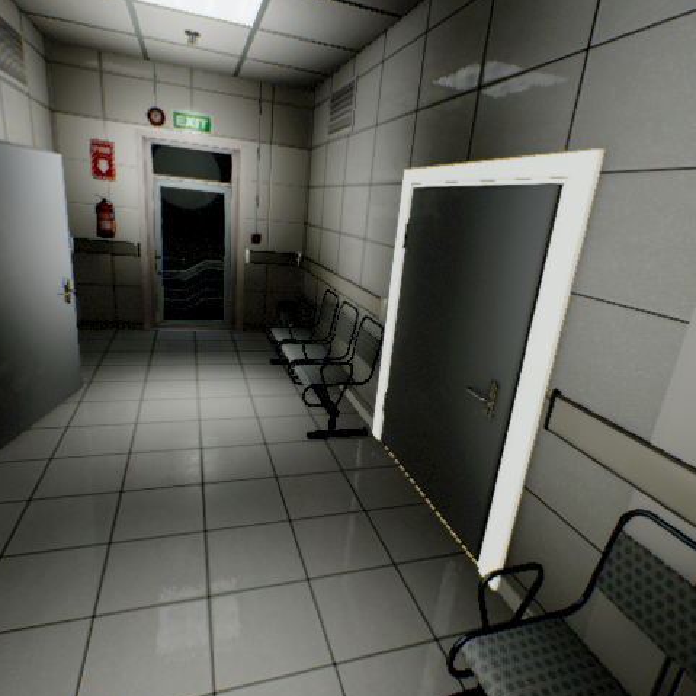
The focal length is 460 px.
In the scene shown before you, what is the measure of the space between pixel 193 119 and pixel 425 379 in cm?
485

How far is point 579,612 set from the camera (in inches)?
76.7

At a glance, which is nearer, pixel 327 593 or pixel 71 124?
pixel 327 593

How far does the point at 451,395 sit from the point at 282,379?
2701mm

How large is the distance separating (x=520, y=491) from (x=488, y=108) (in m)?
2.07

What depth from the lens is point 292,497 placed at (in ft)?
10.2

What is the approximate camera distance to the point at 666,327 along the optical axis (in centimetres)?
161

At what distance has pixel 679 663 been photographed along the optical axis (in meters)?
1.43

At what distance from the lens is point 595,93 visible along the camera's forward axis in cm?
192

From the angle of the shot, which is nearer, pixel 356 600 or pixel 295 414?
pixel 356 600

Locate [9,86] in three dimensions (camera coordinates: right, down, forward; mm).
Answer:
(-2911, -2241, 4170)

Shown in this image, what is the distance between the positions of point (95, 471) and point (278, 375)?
7.82 ft

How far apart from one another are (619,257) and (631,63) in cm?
72

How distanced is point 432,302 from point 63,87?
5.28 metres

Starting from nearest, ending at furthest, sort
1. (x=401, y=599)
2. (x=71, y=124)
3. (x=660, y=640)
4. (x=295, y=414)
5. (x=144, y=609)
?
(x=660, y=640) → (x=144, y=609) → (x=401, y=599) → (x=295, y=414) → (x=71, y=124)

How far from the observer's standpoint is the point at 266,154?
252 inches

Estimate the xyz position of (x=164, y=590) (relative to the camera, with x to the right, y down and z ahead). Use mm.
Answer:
(-904, 1204, 2274)

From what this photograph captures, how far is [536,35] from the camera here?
225 centimetres

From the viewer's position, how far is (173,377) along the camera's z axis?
4.99 meters

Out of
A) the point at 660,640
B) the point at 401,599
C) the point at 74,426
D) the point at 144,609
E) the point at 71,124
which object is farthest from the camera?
the point at 71,124

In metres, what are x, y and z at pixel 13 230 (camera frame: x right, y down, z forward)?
(-2.32, -0.81, 3.33)

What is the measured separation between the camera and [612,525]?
1.80 metres

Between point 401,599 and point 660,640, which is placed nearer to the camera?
point 660,640
